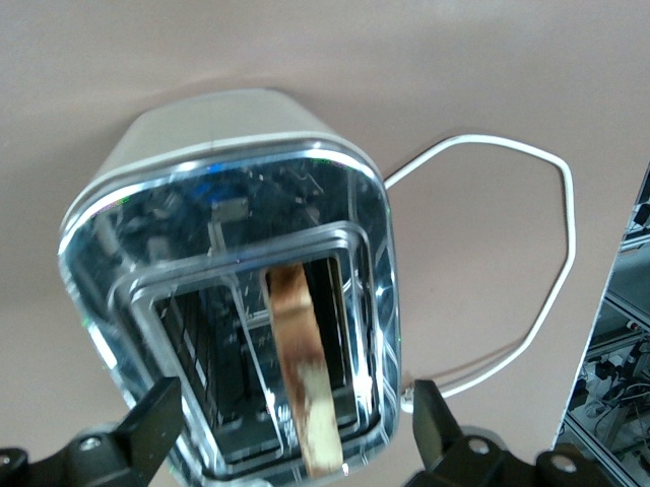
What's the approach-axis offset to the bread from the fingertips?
29mm

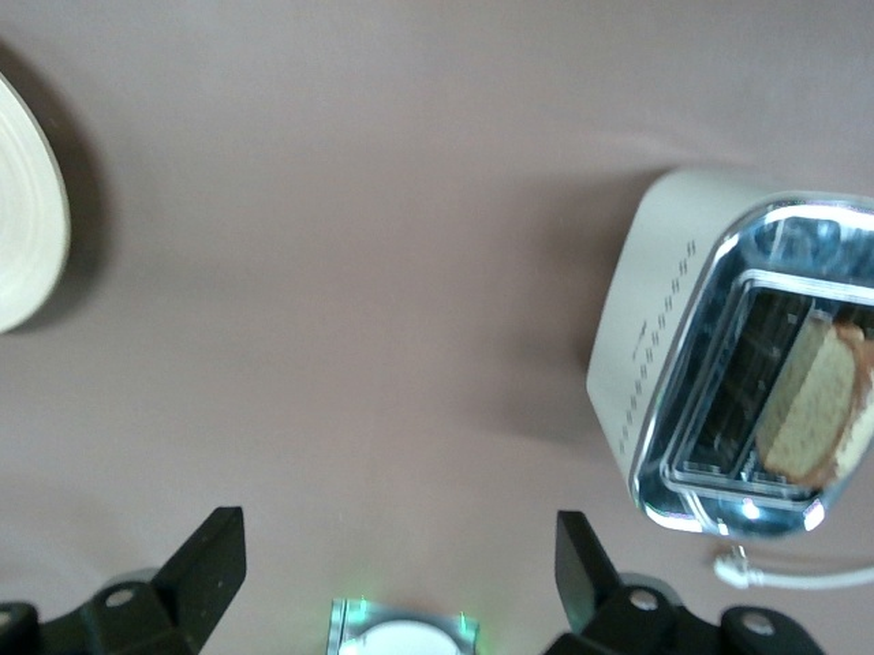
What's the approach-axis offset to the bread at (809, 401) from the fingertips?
175mm

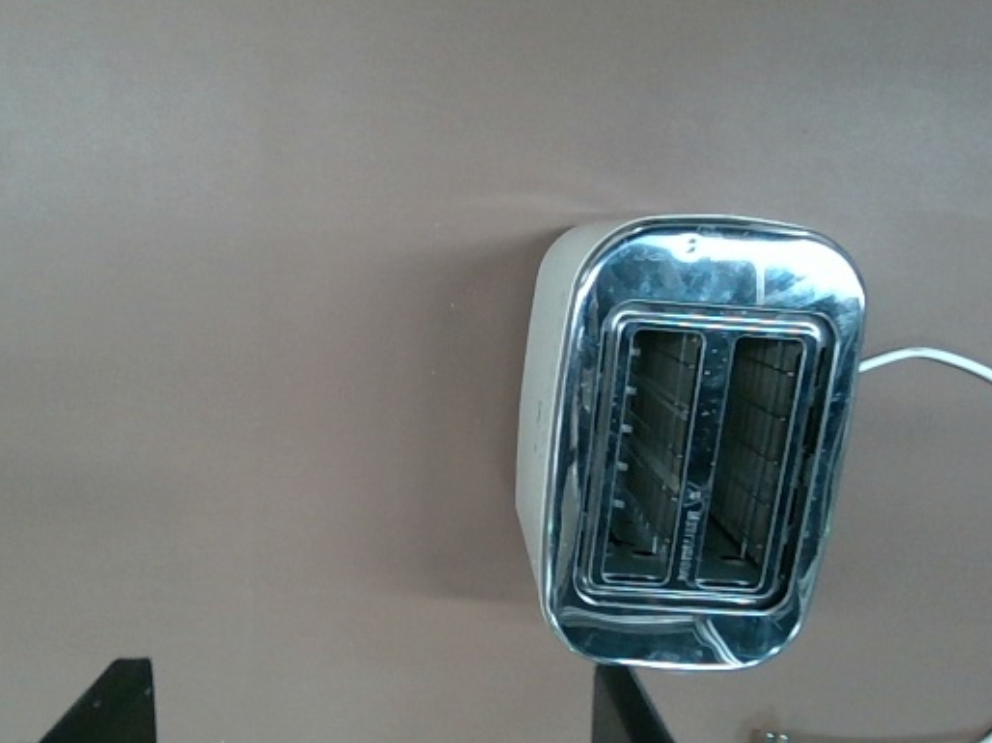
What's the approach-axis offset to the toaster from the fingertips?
231mm

